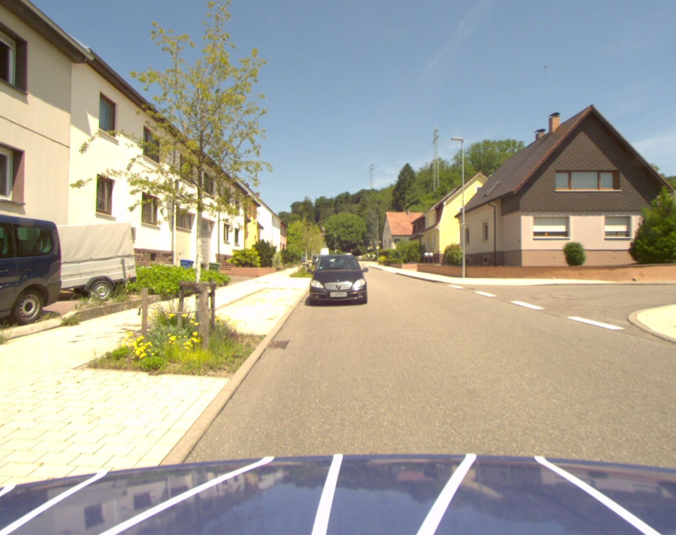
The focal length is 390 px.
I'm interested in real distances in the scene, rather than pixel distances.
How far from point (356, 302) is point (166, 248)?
36.2ft

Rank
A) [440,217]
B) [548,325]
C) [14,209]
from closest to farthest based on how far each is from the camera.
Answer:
[548,325] < [14,209] < [440,217]

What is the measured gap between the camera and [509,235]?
25.5 m

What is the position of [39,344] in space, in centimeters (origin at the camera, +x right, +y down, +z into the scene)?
(-505, 129, 671)

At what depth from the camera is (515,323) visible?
30.1 feet

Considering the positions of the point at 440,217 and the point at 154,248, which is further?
the point at 440,217

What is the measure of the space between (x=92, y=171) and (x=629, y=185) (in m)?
27.6

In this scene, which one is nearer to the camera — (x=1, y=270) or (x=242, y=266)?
(x=1, y=270)

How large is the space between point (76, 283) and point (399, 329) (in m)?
7.97

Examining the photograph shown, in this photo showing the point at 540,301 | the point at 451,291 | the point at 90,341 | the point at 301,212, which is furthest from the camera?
the point at 301,212

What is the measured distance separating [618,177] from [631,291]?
12.3 m

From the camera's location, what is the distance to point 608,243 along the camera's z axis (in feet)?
77.1

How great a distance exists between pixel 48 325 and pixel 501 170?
115ft

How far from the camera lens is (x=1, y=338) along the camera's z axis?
644 cm

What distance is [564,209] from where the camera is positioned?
76.6ft

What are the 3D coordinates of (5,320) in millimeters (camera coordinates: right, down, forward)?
(-5464, 857, 6525)

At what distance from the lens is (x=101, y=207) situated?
1342cm

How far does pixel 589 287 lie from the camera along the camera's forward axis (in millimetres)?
16558

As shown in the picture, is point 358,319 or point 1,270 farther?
point 358,319

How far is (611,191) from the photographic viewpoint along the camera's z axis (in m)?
23.6

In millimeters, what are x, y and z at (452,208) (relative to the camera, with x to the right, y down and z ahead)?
(12626, -6446, 42848)

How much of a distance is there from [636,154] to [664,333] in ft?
66.9

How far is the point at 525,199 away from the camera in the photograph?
923 inches
